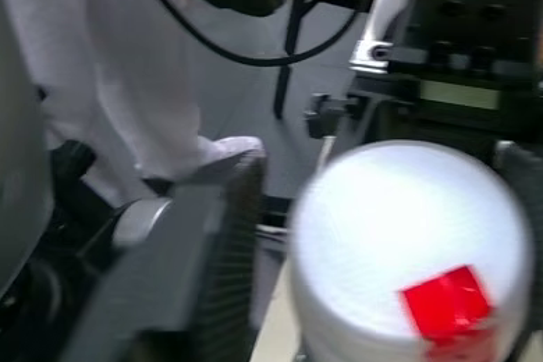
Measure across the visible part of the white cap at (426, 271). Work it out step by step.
Real size ≈ 3.6 cm
Edges: (290, 271), (531, 271)
Size in the image = 531 - 290 = 241 px
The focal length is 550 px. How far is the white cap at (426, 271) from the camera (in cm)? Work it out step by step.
Distance from the camera = focal length × real size / size in the image = 550 × 3.6 / 241 = 8.2 cm
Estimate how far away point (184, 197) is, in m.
0.086
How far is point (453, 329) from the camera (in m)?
0.072
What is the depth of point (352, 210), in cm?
8.7
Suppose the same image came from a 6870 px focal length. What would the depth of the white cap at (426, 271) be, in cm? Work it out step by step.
Distance from the camera = focal length × real size / size in the image = 6870 × 3.6 / 241 = 102.6 cm
